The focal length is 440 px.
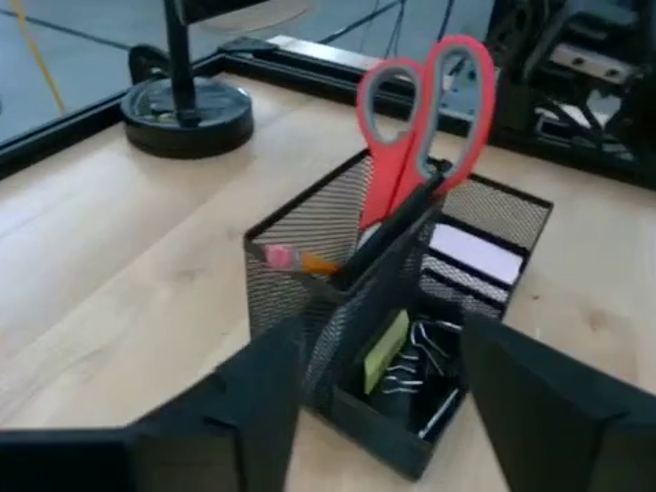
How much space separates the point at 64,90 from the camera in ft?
7.83

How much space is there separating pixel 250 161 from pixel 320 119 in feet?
0.39

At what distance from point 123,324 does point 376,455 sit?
0.548ft

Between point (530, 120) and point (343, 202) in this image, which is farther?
point (530, 120)

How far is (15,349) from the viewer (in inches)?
9.91

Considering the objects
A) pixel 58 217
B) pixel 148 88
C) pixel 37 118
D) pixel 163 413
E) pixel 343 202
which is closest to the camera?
pixel 163 413

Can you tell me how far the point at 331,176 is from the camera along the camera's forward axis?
9.00 inches

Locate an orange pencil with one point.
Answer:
(295, 257)

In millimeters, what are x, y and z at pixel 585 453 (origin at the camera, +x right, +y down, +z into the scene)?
(36, 29, 60)

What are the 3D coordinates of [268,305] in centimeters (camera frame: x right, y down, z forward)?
(-2.7, 2.7, 20.0)

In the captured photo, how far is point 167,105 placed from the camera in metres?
0.42

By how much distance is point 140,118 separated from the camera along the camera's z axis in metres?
0.41

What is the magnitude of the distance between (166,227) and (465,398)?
0.24 m

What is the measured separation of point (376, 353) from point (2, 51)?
11.217ft

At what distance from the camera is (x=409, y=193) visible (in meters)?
0.21

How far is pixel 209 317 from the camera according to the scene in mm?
278

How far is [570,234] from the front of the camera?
370 mm

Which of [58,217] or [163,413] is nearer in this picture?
[163,413]
